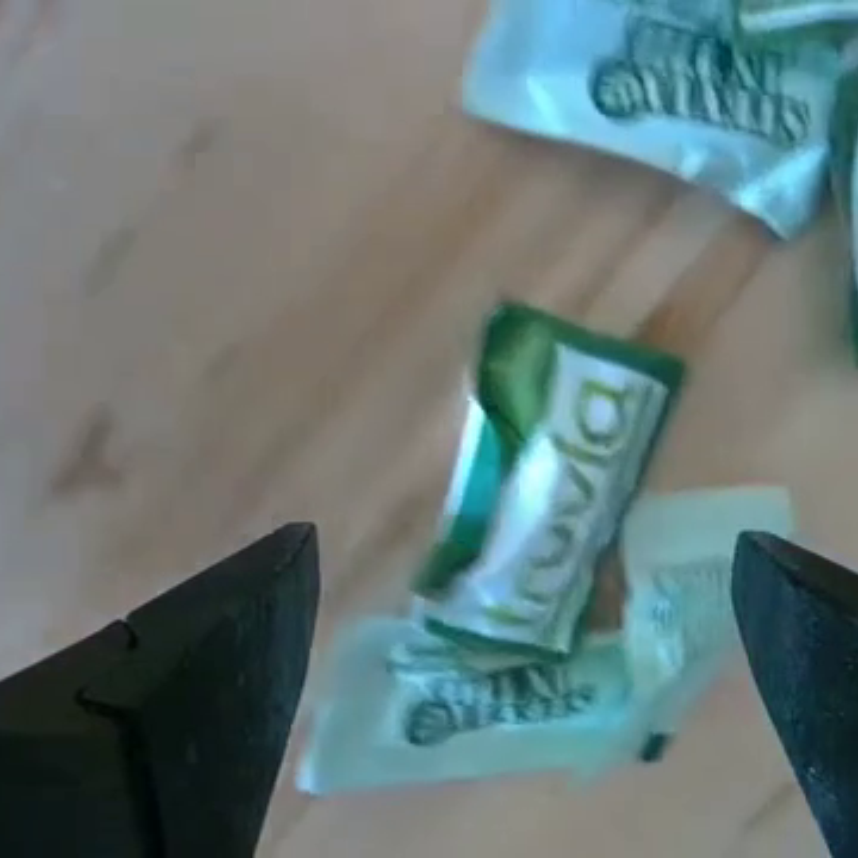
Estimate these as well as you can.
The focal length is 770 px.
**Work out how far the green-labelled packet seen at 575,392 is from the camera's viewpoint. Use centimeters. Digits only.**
11.7

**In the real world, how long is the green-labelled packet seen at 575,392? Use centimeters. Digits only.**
5.2

